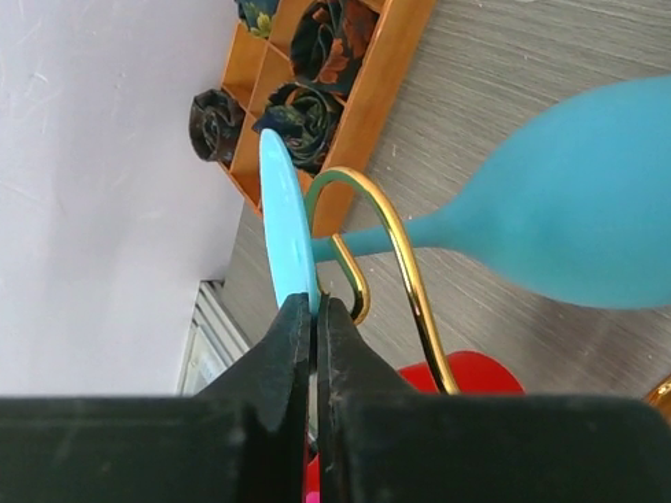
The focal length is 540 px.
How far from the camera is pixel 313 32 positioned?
1.668ft

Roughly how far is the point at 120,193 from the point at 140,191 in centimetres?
2.7

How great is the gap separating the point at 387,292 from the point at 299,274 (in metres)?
0.386

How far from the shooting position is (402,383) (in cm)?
8.5

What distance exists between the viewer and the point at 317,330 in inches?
4.66

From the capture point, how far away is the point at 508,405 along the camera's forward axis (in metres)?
0.035

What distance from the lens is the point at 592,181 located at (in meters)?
0.153

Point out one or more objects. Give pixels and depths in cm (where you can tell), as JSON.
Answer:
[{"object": "gold hook", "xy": [406, 266]}, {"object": "bowl", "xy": [633, 211], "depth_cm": 15.0}]

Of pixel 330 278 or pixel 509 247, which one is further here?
pixel 330 278

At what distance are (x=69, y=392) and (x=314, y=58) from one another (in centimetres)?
65.4

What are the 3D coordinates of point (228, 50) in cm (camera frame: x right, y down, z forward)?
(-13.8, -26.0, 68.6)

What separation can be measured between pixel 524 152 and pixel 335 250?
66mm

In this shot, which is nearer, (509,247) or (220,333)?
(509,247)

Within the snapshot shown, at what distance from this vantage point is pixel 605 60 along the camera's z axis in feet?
1.166

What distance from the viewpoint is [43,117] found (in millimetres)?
608

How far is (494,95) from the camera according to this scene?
424mm

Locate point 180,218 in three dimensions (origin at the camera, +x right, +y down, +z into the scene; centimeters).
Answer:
(-22.6, -4.8, 78.0)

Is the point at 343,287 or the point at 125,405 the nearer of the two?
the point at 125,405
